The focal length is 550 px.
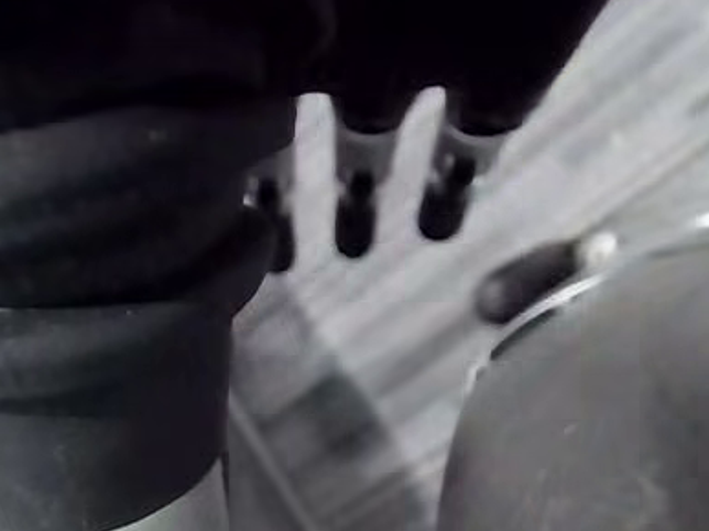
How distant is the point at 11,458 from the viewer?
0.186 ft

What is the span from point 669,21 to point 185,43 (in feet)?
1.93

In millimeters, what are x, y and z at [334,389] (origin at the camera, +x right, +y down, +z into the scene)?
(-24, 146, 647)

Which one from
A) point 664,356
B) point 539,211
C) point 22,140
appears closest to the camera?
point 22,140

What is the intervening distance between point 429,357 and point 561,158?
0.24 meters

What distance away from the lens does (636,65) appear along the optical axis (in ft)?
1.73

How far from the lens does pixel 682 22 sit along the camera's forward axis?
20.28 inches

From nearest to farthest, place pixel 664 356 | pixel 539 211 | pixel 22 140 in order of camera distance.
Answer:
pixel 22 140, pixel 664 356, pixel 539 211

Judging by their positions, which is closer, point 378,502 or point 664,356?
point 664,356

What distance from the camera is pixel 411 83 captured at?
118 mm

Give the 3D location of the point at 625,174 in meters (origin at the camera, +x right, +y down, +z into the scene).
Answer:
(0.254, -0.085, 0.536)

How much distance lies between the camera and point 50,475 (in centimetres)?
5.9

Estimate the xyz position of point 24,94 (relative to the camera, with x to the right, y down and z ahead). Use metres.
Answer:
(-0.026, -0.013, 0.043)

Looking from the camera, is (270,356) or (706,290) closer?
(706,290)

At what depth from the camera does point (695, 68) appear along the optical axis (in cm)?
51.3

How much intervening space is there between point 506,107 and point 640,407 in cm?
7.3

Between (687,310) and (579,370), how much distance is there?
25 millimetres

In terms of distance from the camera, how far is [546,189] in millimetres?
559

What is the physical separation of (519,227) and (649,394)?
47.9 cm

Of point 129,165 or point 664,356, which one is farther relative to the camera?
point 664,356

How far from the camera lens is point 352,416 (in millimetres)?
641

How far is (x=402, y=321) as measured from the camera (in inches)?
24.23
